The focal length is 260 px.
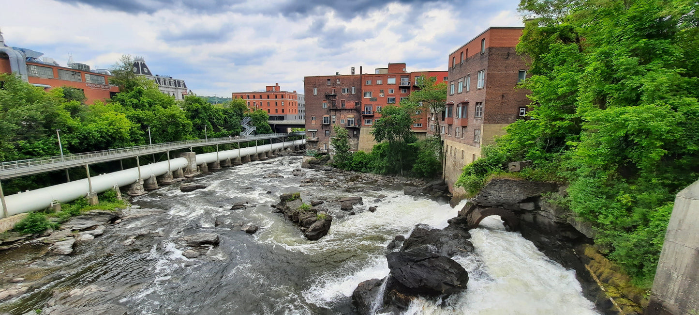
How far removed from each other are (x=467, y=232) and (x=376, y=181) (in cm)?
1891

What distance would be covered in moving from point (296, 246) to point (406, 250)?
24.3 ft

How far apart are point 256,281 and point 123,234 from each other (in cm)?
1238

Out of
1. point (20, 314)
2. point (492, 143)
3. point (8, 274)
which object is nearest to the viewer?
point (20, 314)

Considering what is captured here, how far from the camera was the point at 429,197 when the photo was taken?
2734 cm

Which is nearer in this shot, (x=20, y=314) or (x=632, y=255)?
(x=632, y=255)

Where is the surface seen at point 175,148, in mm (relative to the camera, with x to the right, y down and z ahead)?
(-24123, -1240, 36656)

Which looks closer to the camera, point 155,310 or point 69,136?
point 155,310

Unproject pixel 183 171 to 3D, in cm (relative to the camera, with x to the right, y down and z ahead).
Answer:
(-2394, 206, 3819)

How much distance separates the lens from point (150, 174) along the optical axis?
3138 centimetres

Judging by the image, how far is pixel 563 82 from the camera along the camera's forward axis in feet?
47.4

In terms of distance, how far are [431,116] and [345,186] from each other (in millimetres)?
16931

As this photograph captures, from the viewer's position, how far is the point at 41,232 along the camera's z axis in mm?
18078

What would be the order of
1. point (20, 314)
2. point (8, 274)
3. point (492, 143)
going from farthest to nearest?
1. point (492, 143)
2. point (8, 274)
3. point (20, 314)

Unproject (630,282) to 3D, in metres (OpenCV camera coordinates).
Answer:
(10.34, 4.60, 9.73)

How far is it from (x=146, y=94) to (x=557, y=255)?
195 feet

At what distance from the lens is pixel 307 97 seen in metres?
54.5

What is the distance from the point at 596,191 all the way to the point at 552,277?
428cm

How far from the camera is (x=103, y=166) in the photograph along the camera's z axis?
3092 cm

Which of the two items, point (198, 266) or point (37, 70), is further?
point (37, 70)

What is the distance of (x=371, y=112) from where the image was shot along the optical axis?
49.7m

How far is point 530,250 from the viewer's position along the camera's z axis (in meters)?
14.4

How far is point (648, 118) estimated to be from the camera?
855cm
